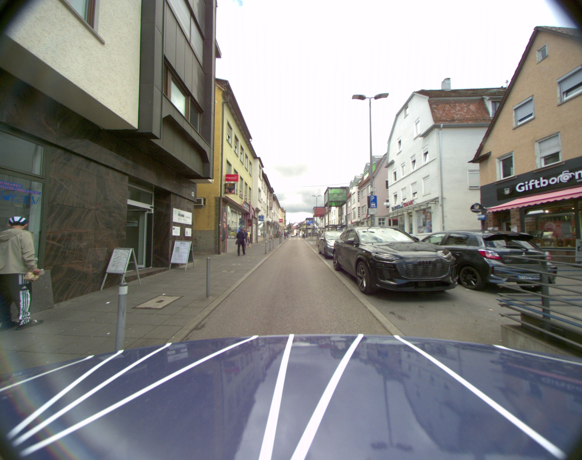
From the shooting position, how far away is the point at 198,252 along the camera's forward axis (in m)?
12.3

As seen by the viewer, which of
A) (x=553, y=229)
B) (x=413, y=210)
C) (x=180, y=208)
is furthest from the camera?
(x=413, y=210)

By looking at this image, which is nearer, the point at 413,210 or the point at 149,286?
the point at 149,286

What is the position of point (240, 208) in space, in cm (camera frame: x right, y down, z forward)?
(-412, -190, 1622)

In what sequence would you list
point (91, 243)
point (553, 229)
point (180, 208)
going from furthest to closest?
point (553, 229), point (180, 208), point (91, 243)

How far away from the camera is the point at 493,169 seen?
501 inches

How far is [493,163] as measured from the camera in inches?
501

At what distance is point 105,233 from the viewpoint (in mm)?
5068

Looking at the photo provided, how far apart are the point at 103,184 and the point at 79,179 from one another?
56 centimetres

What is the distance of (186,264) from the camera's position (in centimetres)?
775

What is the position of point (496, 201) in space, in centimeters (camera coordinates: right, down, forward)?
(1251, -191, 1250)

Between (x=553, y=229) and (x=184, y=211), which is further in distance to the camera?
(x=553, y=229)

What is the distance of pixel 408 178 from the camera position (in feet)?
72.9

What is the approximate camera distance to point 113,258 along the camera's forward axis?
5150 mm

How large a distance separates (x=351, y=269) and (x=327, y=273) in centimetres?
251

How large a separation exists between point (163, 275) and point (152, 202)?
9.08 feet

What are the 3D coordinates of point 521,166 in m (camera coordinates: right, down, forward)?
(12.48, -3.58, 11.09)

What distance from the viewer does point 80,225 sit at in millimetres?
4503

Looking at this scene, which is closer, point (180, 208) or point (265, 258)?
point (180, 208)

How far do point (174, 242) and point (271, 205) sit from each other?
30.1m

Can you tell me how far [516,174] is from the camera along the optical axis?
11.4 metres

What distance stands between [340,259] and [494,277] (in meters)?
3.68

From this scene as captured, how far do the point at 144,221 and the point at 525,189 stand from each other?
715 inches
